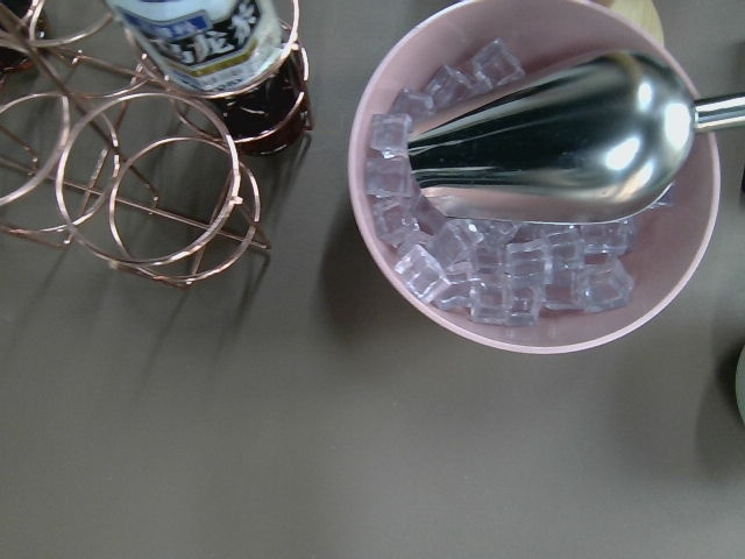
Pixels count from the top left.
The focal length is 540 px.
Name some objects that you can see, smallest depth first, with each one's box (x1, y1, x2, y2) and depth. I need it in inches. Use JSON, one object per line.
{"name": "bottle with white label", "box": [106, 0, 283, 93], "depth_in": 8.9}
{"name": "metal ice scoop", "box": [409, 51, 745, 222], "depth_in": 10.6}
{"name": "clear ice cube", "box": [370, 114, 412, 158], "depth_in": 12.0}
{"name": "pink bowl", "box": [348, 0, 719, 354], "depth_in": 12.0}
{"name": "clear ice cube", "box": [574, 259, 634, 312], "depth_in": 12.1}
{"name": "clear ice cube", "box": [395, 245, 447, 303], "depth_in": 12.2}
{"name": "clear ice cube", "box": [432, 274, 473, 311], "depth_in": 12.3}
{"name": "clear ice cube", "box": [366, 157, 419, 198], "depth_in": 12.3}
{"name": "clear ice cube", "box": [427, 219, 483, 270], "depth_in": 12.4}
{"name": "clear ice cube", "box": [580, 218, 637, 256], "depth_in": 12.5}
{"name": "clear ice cube", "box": [391, 89, 434, 122], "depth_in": 12.5}
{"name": "clear ice cube", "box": [469, 282, 512, 325], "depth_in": 12.5}
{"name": "clear ice cube", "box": [504, 286, 542, 327], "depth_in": 12.5}
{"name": "clear ice cube", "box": [372, 198, 418, 247], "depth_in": 12.6}
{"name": "clear ice cube", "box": [542, 227, 584, 270], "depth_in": 12.6}
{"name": "clear ice cube", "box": [505, 239, 552, 286], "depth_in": 12.6}
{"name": "clear ice cube", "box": [471, 38, 525, 87], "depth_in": 13.0}
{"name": "clear ice cube", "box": [425, 65, 474, 111], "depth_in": 13.0}
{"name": "copper wire rack", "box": [0, 0, 312, 288], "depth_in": 14.8}

